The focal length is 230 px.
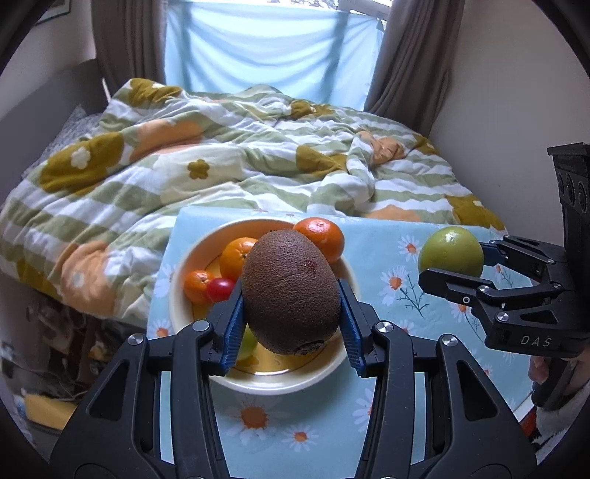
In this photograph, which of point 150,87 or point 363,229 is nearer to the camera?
point 363,229

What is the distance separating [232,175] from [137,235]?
32.0cm

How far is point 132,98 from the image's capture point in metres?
0.655

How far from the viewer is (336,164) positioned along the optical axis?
2.296ft

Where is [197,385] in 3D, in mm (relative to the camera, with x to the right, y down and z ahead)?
(-27, 46, 49)

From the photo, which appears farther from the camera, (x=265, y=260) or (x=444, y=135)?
(x=444, y=135)

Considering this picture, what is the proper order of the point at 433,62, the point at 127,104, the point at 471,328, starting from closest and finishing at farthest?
the point at 471,328, the point at 127,104, the point at 433,62

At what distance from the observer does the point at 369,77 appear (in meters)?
1.217

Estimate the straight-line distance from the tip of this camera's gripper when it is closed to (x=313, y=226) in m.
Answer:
0.107

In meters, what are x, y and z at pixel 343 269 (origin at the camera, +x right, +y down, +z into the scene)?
(0.057, 0.051, 0.253)

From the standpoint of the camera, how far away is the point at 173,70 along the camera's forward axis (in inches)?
40.51

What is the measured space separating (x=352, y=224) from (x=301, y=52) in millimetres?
1272

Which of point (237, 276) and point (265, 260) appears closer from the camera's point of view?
point (265, 260)

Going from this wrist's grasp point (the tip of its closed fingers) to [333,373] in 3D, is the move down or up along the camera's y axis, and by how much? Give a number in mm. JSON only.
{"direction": "down", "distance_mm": 125}

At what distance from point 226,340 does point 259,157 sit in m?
0.653

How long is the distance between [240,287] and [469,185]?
1.254 meters

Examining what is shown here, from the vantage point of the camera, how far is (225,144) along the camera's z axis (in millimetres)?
657

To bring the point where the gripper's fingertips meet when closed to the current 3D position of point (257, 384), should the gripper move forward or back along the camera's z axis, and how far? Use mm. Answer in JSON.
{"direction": "forward", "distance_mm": 38}

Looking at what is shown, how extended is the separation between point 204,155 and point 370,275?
568 mm

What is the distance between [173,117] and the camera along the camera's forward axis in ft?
2.083

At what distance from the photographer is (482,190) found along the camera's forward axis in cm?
81.7

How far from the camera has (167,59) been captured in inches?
37.02

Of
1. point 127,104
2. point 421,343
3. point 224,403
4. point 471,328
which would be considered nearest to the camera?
point 421,343

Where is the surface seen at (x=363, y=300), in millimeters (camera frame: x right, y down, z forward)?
(87, 94, 266)

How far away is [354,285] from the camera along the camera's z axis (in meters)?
0.238

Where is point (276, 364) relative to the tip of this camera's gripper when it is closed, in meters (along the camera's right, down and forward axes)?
(-0.017, 0.106, 0.068)

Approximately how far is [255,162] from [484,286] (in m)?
0.657
